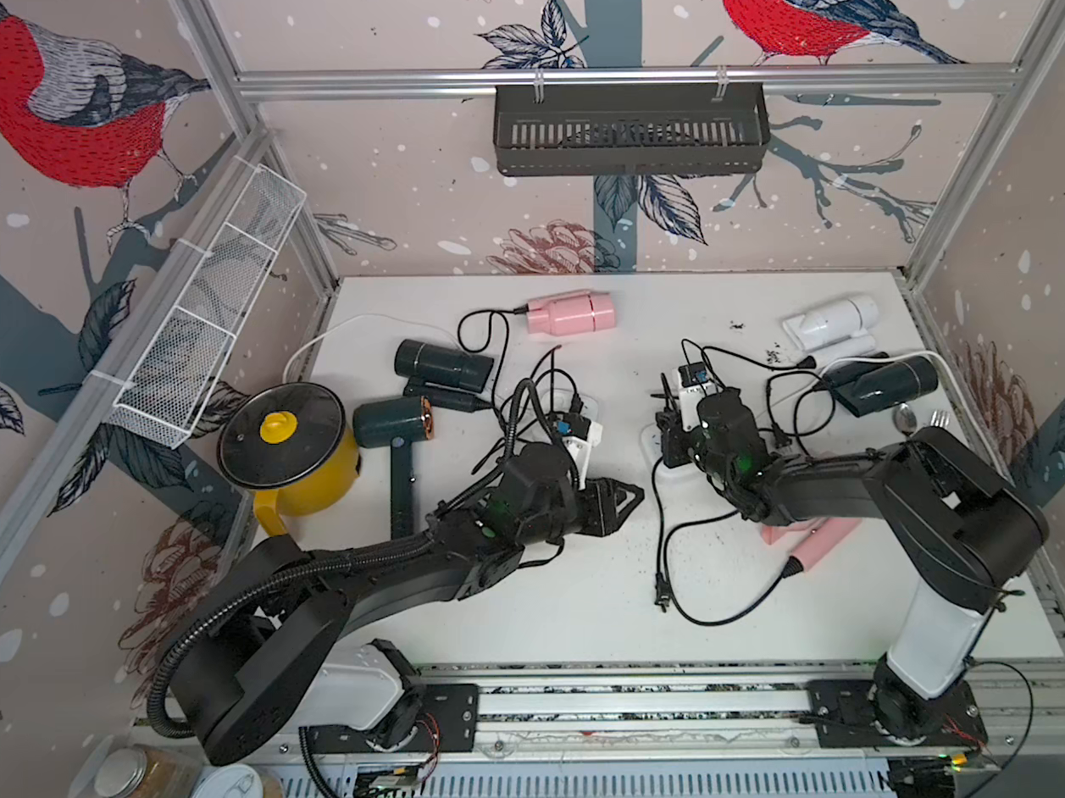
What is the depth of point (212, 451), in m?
0.861
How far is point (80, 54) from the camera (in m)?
0.695
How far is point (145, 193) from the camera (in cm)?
78.1
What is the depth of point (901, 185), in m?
1.106
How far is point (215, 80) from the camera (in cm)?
91.4
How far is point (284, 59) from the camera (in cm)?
93.1
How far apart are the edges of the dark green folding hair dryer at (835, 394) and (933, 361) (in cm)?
17.7
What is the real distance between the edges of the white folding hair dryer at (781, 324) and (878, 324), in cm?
17.2
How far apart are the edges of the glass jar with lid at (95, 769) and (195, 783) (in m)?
0.104
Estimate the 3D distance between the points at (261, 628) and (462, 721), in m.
0.369
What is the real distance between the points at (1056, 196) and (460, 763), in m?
1.074
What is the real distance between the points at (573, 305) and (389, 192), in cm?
39.4
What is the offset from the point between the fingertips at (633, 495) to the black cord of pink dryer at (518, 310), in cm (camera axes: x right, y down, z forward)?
-19.1, -25.9, 32.5
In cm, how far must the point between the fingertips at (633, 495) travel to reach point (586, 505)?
10.6
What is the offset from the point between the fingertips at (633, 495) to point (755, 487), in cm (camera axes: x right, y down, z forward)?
13.3, -4.2, -11.7
